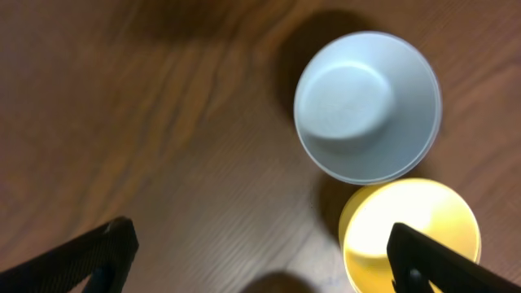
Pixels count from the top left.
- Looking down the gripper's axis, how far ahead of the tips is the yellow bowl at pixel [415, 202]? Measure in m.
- roughly 0.139 metres
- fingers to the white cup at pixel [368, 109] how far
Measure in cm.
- roughly 20.3 centimetres
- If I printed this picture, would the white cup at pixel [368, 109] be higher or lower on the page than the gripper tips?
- higher
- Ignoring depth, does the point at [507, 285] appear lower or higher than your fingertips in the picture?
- lower
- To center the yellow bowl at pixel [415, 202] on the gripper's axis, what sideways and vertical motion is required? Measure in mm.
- right: 153 millimetres and down: 86 millimetres
